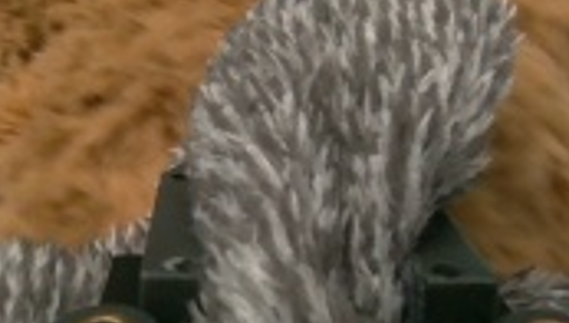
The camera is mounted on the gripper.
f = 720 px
- Give me the depth of point (412, 271). Use inches.
- ~3.3 inches.
- Give me the depth of point (195, 268). Use inches.
- ~3.2 inches.
- Give me the depth of point (97, 130). Use inches.
- ~5.8 inches.
- Give me the depth of point (297, 18). Use inches.
- ~3.9 inches.
- Give me the depth of point (435, 140). Use inches.
- ~3.4 inches.
- Give me the depth of point (307, 238). Use inches.
- ~3.1 inches.
